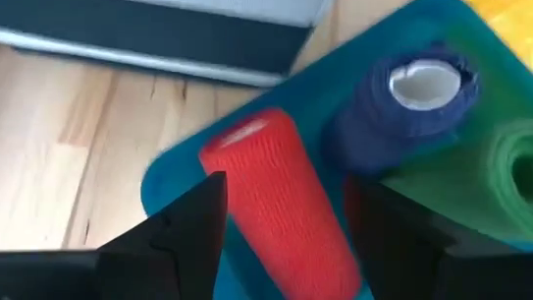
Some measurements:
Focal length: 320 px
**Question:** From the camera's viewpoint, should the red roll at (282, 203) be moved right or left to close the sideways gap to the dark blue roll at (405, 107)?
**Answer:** right

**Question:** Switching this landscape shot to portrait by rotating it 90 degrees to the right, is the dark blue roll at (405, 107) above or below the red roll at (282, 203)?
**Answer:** below

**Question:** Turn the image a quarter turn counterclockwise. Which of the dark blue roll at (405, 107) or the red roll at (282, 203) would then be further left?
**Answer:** the dark blue roll

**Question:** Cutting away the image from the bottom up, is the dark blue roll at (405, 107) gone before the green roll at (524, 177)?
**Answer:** no

